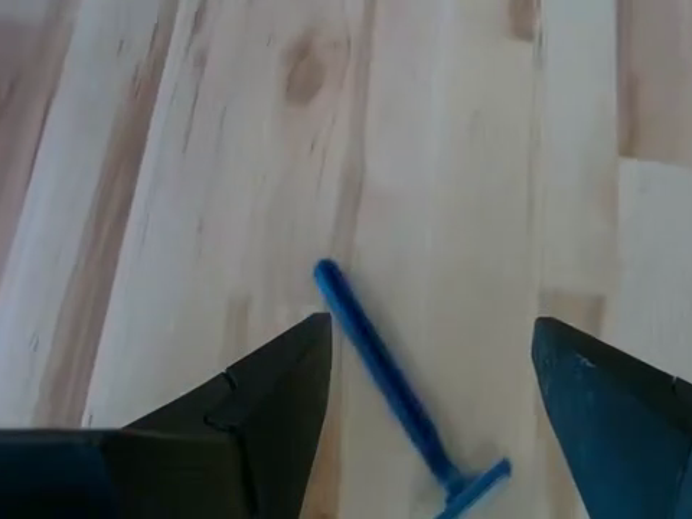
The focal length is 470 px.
Can you tell how far point (x=609, y=313) is from the camera? Reply in plain English.
Answer:
Maybe 201 mm.
Depth of point (x=255, y=381) from the viewer? Reply in plain English.
Answer:
Its depth is about 73 mm.
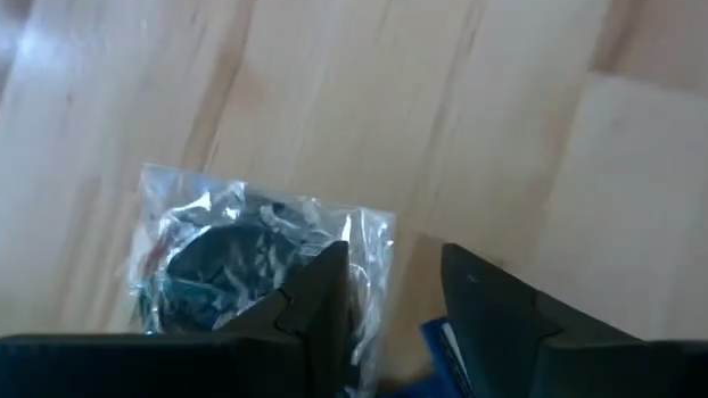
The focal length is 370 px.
Can you tell how far point (x=338, y=207) is from the camera? Reply in plain English.
Answer:
Maybe 134 mm.
Depth of point (x=544, y=82) from the viewer? Reply in plain English.
Answer:
Its depth is about 126 mm.
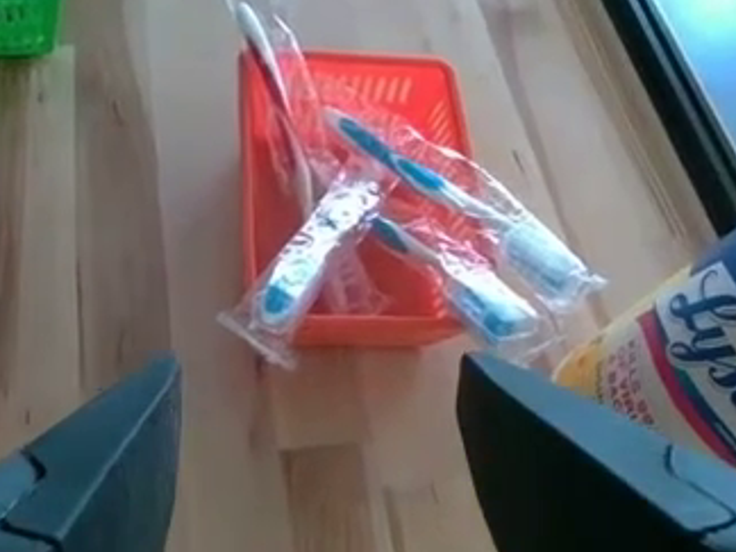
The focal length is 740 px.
Can you tell how far point (x=375, y=475) is from the camera? Reply in plain English.
Answer:
Maybe 338 mm.
Depth of point (x=128, y=44) from the viewer? Reply in plain English.
Answer:
Its depth is about 417 mm.
